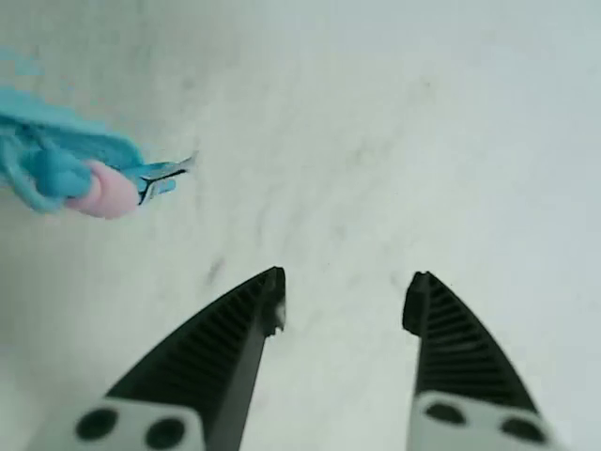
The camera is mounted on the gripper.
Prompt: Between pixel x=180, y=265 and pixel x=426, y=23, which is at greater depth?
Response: pixel x=426, y=23

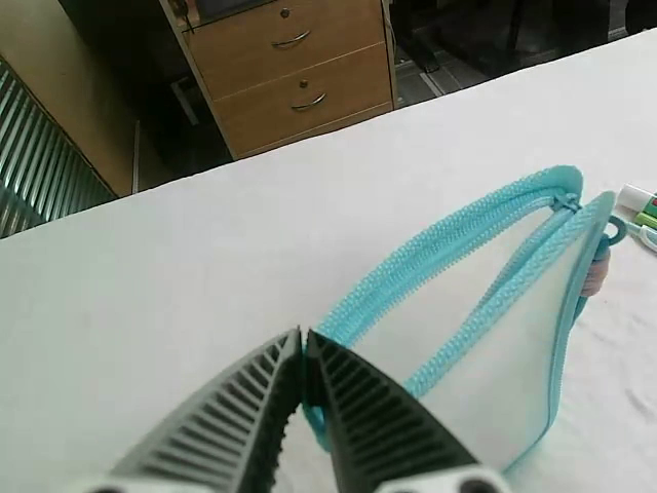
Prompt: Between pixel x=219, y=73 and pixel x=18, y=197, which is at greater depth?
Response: pixel x=219, y=73

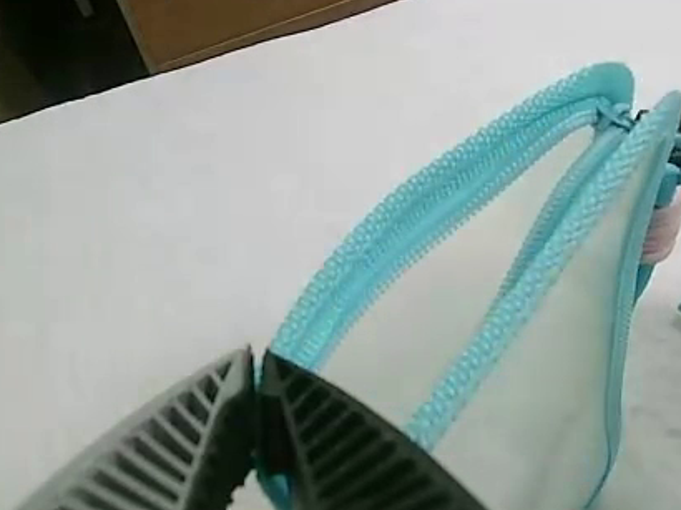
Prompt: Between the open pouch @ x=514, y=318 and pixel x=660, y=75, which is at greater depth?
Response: pixel x=660, y=75

